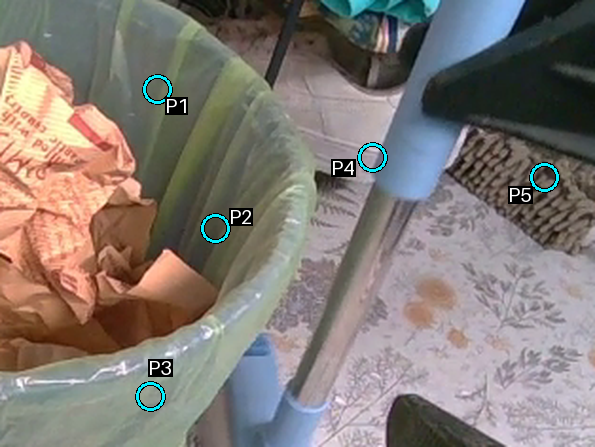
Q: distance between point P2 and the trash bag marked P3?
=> Approx. 139 millimeters
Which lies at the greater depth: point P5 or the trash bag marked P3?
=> Point P5
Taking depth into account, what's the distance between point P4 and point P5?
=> Approx. 223 millimeters
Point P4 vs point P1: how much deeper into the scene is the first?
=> Approx. 362 millimeters
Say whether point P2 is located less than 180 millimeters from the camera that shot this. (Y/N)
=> N
